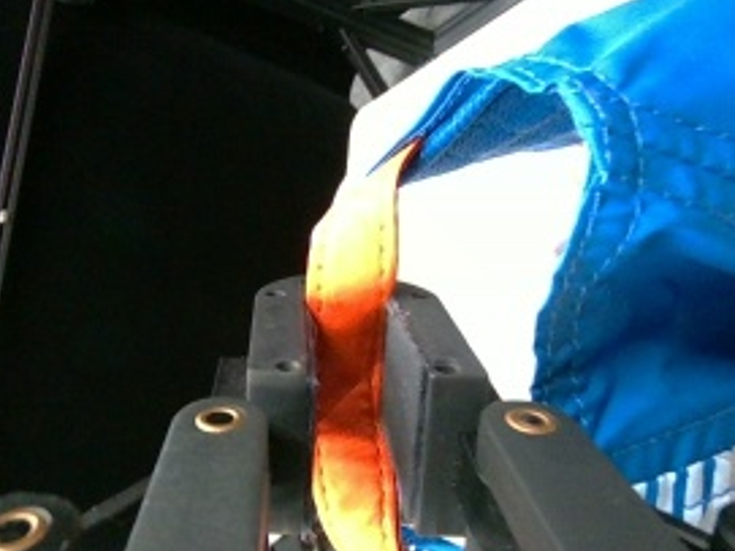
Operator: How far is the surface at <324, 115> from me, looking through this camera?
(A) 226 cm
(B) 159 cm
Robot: (B) 159 cm
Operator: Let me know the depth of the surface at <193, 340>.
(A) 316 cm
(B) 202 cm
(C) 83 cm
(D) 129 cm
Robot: (D) 129 cm
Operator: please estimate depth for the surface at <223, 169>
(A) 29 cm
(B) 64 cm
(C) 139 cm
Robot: (C) 139 cm
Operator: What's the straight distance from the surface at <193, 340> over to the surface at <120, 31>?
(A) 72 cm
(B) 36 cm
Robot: (A) 72 cm
